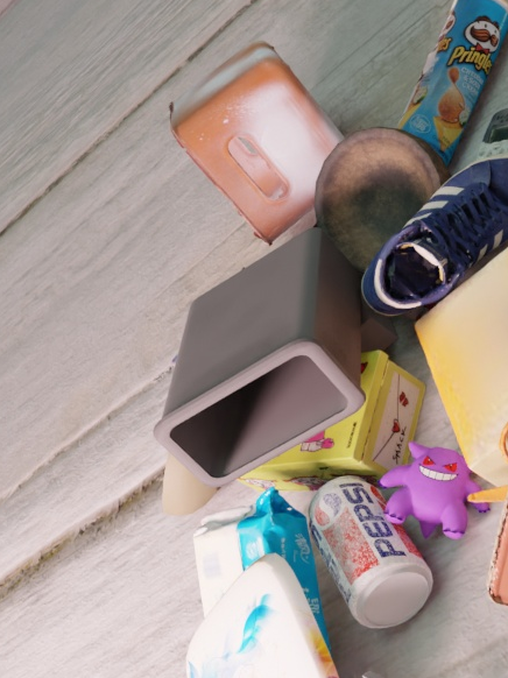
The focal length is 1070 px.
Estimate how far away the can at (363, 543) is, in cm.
98.3
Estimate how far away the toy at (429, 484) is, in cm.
98.0
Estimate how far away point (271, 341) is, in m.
1.03
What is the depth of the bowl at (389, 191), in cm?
118.2
